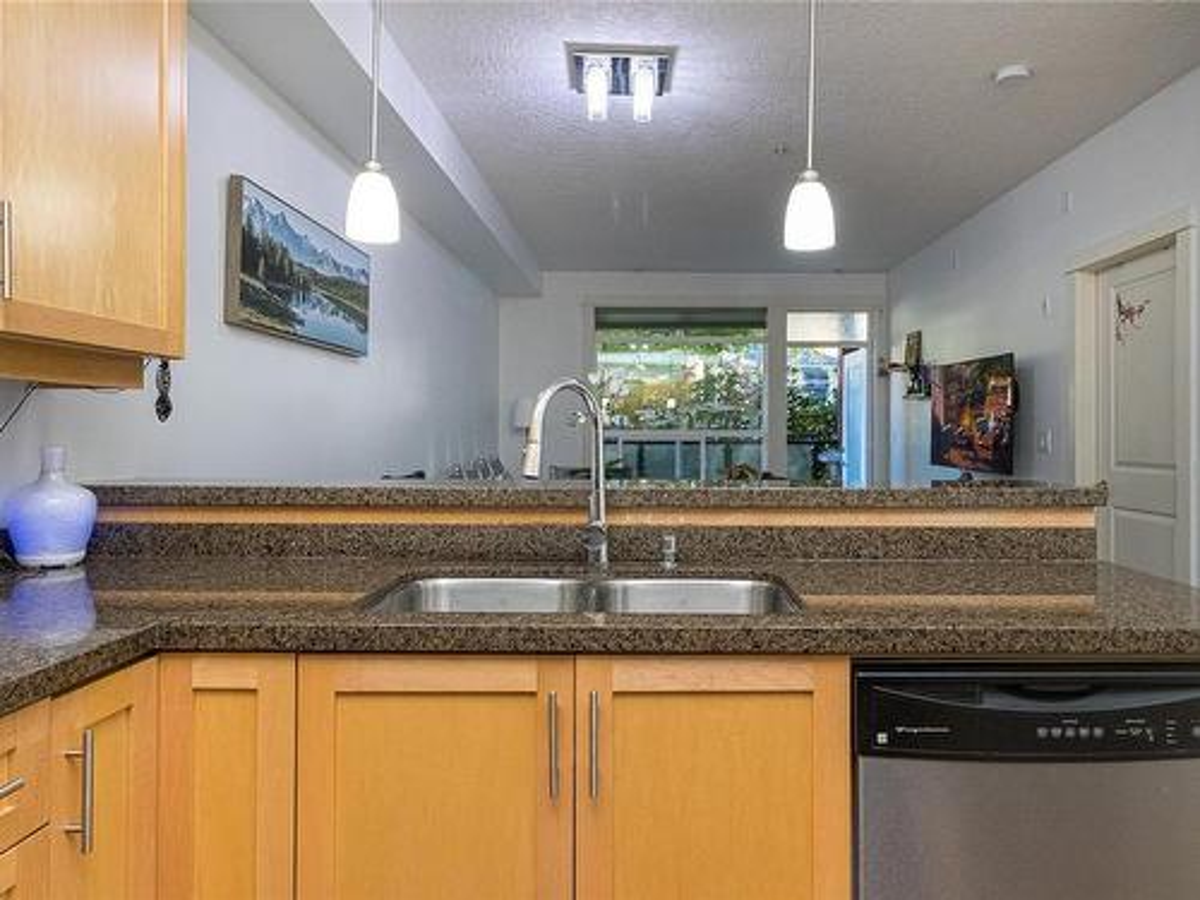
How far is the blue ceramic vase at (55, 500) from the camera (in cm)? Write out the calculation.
Endpoints: (49, 447), (49, 568)
Actual size ≈ 21.9 cm
Size in the image = 568 - 447 = 121 px
Focal length ≈ 860 px
Distance from the camera = focal length · actual size / size in the image = 860 · 21.9 / 121 = 155.7 cm
